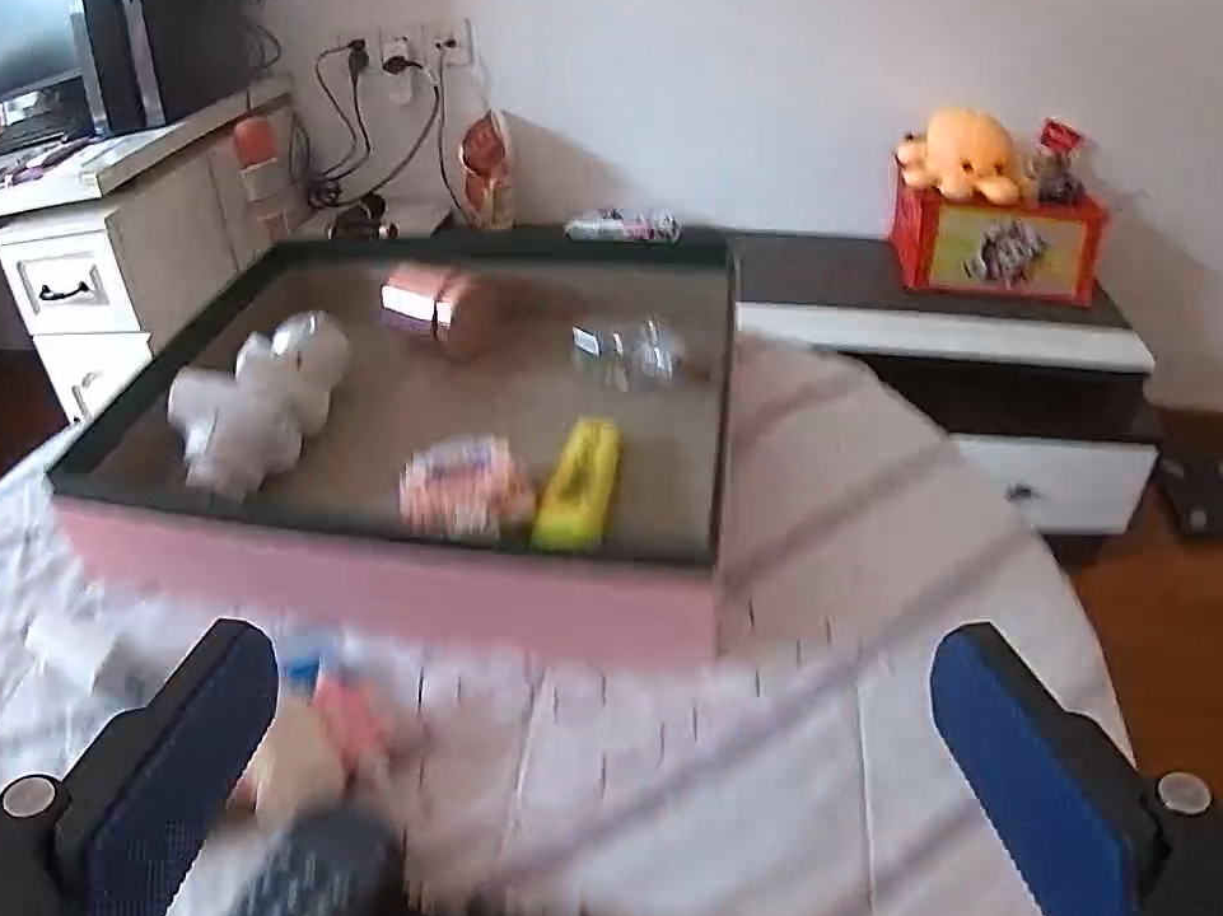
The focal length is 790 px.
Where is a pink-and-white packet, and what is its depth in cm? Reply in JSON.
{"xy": [468, 486], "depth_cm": 30.1}
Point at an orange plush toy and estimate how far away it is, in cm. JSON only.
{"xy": [971, 149], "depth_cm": 99.9}
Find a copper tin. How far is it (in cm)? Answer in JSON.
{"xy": [443, 302], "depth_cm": 40.0}
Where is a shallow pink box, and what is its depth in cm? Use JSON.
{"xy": [386, 575], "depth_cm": 25.2}
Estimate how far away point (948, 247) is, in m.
1.077
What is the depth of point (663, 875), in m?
0.193
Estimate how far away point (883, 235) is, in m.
1.292
